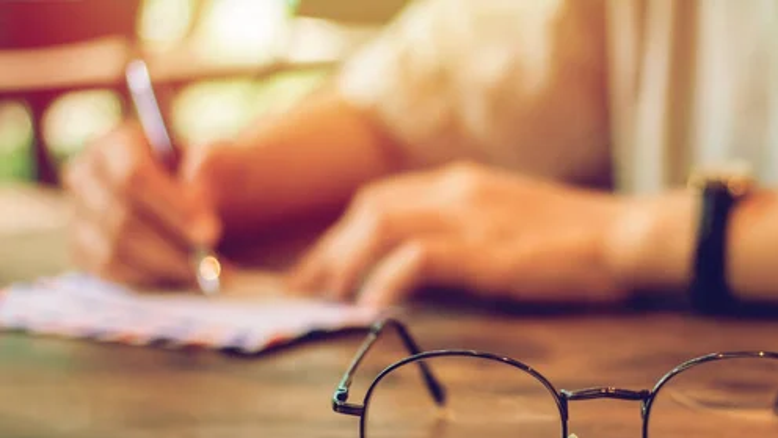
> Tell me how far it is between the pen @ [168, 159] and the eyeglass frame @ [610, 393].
It's about 33.8 centimetres.
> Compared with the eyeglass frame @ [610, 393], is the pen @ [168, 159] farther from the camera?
Yes
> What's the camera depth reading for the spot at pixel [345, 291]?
It's about 56.1 centimetres away.
